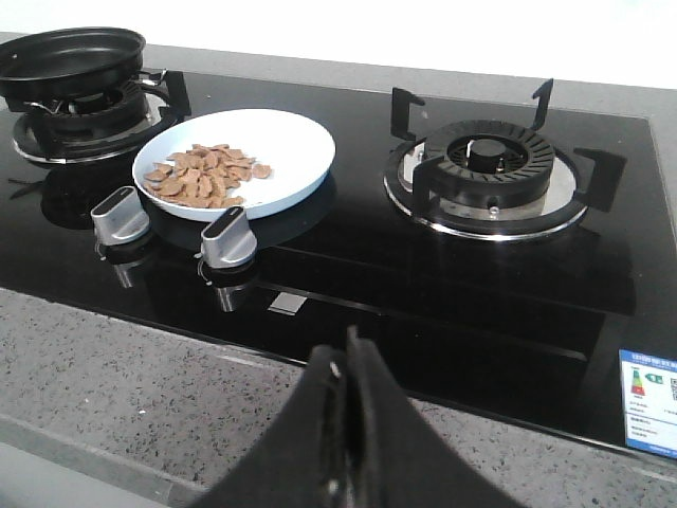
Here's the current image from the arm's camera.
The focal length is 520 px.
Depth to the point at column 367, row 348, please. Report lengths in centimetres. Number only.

11.1

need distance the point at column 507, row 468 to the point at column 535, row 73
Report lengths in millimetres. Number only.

556

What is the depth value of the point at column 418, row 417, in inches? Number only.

3.2

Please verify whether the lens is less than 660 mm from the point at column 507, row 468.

yes

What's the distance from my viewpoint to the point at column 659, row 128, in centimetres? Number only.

55.6

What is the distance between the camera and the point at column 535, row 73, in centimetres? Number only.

68.3

